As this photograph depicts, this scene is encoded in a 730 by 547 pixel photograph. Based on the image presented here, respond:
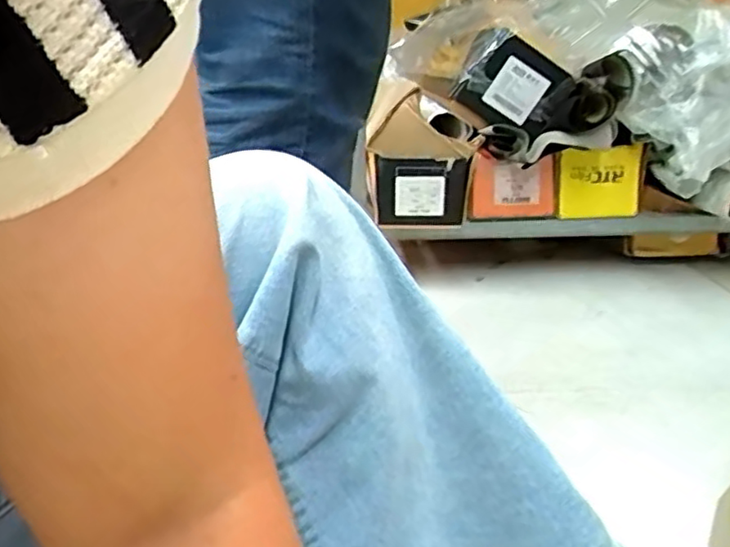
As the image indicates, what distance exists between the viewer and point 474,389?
37.0 cm

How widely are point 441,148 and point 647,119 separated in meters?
0.382

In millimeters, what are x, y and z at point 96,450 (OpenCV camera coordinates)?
(-76, 50, 178)

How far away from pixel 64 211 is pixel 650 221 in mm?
1420

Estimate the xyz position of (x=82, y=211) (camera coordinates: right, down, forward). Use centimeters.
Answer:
(-6.8, -1.5, 15.3)

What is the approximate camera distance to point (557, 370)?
3.519 feet

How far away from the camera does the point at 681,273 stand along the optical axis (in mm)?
1448

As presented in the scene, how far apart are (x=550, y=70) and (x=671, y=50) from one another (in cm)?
21.3

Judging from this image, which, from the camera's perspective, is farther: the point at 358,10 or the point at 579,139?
the point at 579,139

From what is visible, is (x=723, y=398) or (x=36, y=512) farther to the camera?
(x=723, y=398)

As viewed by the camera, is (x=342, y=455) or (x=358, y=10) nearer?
(x=342, y=455)

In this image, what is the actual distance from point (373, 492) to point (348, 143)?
0.369 metres

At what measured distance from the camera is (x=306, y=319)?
33.1 cm

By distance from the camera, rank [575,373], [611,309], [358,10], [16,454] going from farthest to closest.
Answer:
[611,309], [575,373], [358,10], [16,454]

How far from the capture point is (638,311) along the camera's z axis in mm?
1312

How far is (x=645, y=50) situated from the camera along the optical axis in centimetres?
126.0

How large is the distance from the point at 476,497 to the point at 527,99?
3.535 ft

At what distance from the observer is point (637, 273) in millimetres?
1463

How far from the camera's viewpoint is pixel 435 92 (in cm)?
144.6

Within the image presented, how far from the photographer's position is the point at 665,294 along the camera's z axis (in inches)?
52.56

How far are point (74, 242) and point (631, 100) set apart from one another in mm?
1274

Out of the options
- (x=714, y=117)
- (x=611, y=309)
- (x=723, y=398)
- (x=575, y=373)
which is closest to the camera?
(x=723, y=398)

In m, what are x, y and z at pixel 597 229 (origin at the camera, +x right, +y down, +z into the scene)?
(0.497, -0.094, 1.416)
